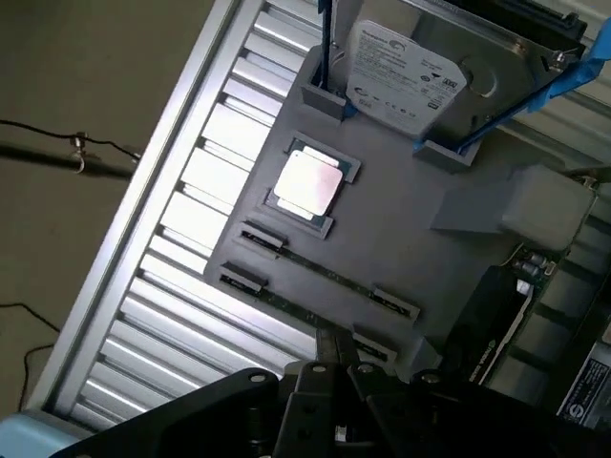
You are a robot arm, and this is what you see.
Compared to the gray holder at pixel (x=468, y=212), how much farther from the lens is the CPU at pixel (x=307, y=184)? (in centimeters) Digits only. Answer: 6.4
depth check: the ram at pixel (x=320, y=272) beyond the surface at (x=408, y=67)? (yes/no) Answer: Yes.
